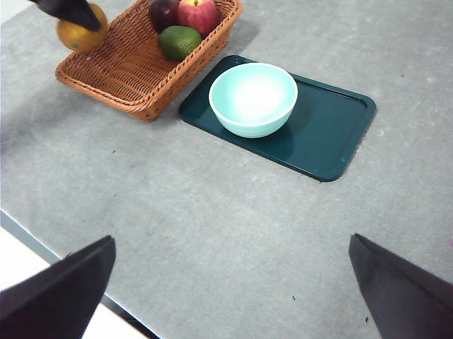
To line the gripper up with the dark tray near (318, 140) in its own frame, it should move 12 cm right and 5 cm down.
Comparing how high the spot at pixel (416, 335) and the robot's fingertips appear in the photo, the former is lower.
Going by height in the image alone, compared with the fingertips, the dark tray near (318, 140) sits higher.
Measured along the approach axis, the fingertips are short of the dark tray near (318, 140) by 32 cm.
